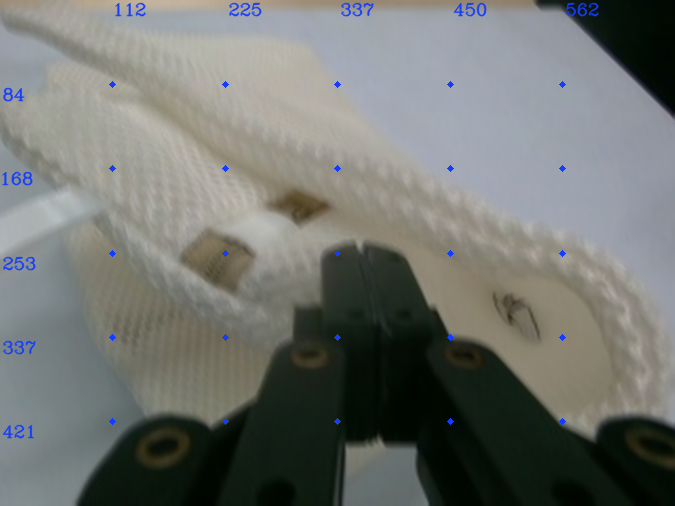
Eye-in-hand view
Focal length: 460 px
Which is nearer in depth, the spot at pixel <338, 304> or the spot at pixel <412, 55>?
spot at pixel <338, 304>
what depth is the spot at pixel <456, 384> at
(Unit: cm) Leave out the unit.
6.6
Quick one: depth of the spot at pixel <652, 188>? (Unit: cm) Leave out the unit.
44.0
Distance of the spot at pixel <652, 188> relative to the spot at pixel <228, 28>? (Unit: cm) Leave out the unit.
40.4
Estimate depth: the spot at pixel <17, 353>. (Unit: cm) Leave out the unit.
18.9
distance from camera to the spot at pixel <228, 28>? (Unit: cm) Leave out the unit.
33.9
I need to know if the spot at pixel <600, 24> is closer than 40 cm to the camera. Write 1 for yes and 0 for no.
0
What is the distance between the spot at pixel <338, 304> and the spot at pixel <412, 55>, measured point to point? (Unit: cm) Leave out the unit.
37.3
